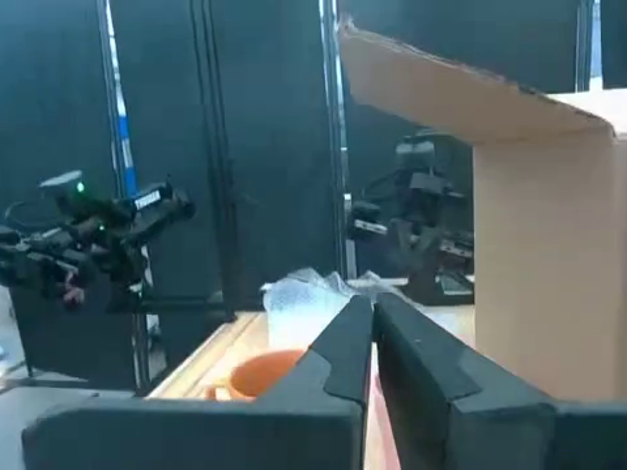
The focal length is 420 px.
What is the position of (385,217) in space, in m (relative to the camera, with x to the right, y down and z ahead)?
(0.107, -0.026, 0.619)

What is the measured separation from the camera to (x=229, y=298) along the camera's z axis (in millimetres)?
1046

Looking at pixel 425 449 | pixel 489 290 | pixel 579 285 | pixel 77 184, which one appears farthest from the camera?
pixel 77 184

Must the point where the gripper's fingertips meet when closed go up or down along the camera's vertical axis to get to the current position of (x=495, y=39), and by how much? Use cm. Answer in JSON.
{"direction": "up", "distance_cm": 39.9}

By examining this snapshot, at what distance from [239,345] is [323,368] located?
726 mm

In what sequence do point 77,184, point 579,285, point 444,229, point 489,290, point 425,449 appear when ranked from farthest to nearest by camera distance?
point 77,184
point 444,229
point 489,290
point 579,285
point 425,449

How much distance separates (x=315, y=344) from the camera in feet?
0.249

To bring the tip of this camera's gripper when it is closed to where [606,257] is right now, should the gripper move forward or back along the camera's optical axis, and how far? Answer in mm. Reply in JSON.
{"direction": "forward", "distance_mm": 91}

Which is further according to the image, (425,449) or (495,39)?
(495,39)

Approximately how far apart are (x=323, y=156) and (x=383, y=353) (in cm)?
87.8

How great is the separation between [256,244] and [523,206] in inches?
30.85

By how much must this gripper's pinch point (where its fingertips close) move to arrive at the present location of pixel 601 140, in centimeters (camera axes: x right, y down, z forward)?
(12.4, -6.5, 8.9)

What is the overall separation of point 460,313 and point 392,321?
0.704 meters

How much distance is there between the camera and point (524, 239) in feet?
1.019

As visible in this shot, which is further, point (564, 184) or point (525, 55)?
point (525, 55)

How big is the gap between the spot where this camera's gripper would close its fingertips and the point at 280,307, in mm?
634

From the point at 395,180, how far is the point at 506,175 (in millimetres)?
313

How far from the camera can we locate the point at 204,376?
63.8cm

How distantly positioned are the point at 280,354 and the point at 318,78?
0.675 meters

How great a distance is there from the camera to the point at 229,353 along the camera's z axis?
0.725m

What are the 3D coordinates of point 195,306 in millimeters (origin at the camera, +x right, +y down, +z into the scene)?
(-291, 176, 1057)

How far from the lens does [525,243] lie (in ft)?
1.011

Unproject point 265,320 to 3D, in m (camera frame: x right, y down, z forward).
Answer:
(-0.099, 0.180, 0.895)

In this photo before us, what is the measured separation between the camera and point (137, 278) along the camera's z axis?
3.592 feet

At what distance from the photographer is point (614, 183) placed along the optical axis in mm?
189

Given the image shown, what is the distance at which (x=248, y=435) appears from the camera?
35 millimetres

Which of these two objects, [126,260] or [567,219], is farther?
[126,260]
